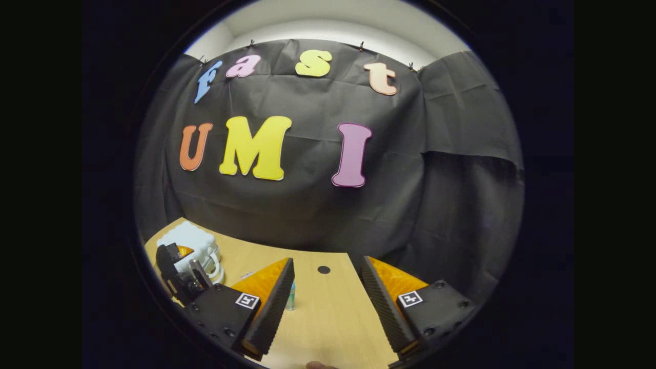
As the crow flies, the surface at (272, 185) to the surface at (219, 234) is 18 inches.
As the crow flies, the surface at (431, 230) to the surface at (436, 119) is 28 inches.
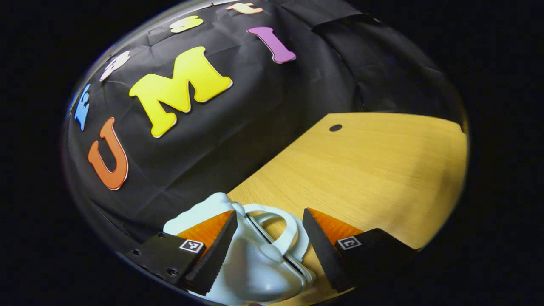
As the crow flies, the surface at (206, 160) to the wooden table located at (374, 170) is 23 inches.
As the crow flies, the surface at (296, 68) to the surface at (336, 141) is 19 inches.
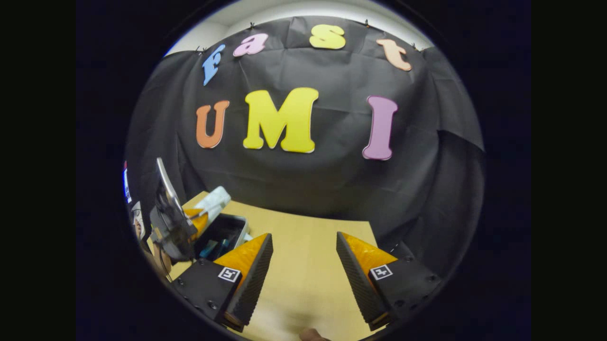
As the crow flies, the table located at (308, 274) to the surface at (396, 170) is 25 inches.
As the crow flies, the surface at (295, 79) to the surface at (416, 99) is 24 inches.
